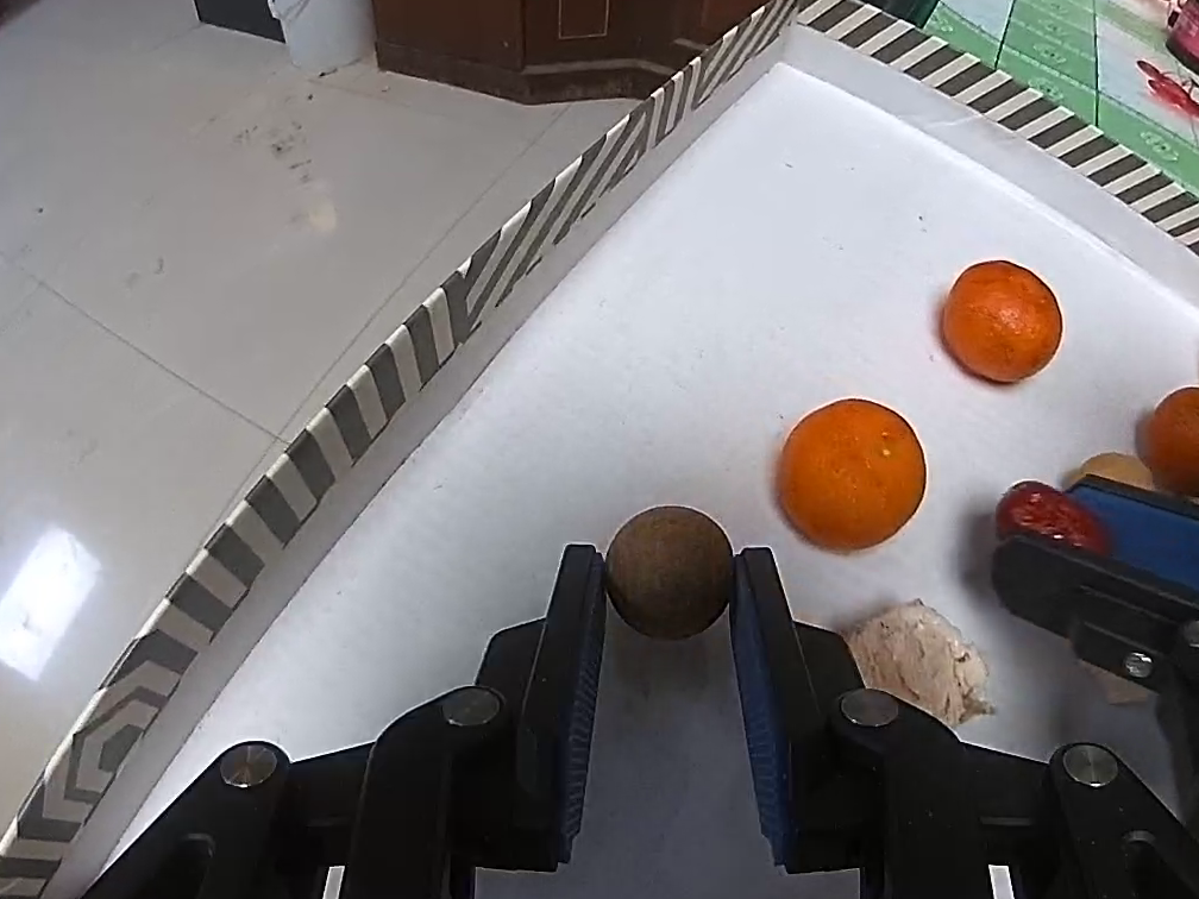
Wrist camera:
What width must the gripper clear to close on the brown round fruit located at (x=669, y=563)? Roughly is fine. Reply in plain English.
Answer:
The estimated width of the brown round fruit located at (x=669, y=563) is 2cm.
